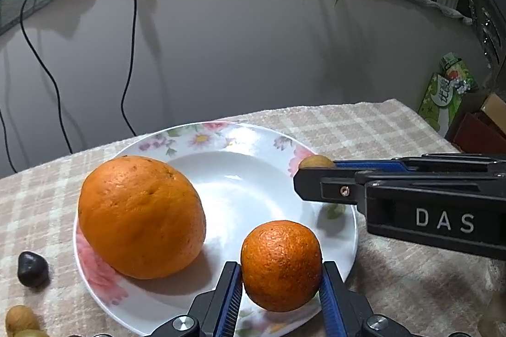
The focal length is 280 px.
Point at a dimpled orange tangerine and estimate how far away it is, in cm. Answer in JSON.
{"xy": [281, 266], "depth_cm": 10.5}
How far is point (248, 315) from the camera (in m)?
0.13
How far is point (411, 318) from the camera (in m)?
0.16
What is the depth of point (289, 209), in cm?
20.0
